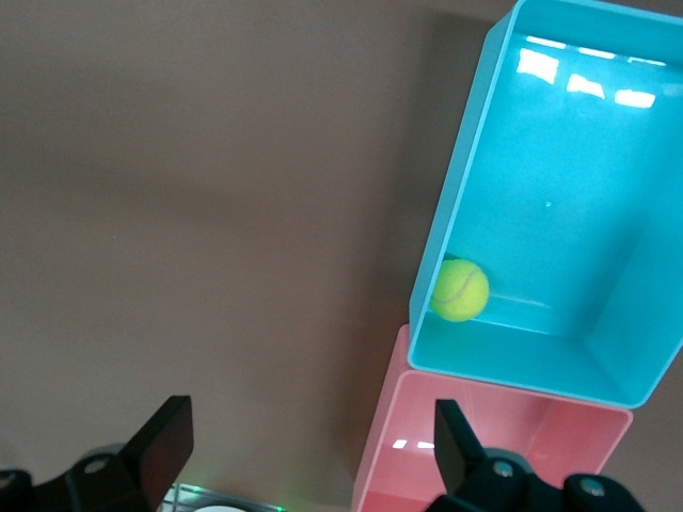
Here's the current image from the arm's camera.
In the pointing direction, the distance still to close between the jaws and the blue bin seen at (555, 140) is 26 centimetres.
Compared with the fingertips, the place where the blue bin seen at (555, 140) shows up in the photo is higher.
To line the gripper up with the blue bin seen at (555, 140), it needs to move 22 centimetres right.
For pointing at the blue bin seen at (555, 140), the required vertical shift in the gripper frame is up.
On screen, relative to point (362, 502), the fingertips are higher.
